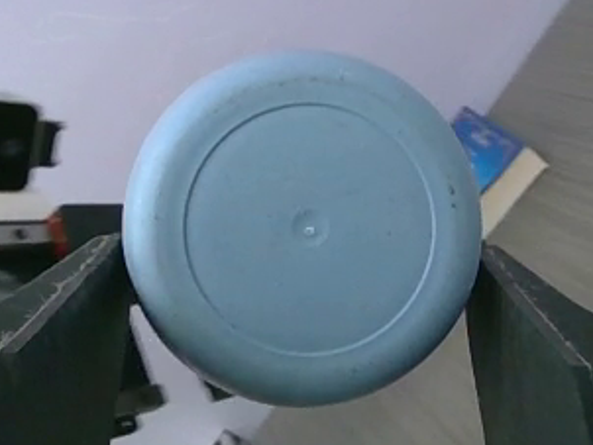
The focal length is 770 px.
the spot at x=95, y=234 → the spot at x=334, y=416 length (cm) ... 43
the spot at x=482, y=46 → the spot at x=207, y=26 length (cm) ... 29
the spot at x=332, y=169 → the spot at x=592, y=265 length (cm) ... 49
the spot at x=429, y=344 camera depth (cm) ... 12
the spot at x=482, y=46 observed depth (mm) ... 794
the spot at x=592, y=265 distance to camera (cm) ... 56
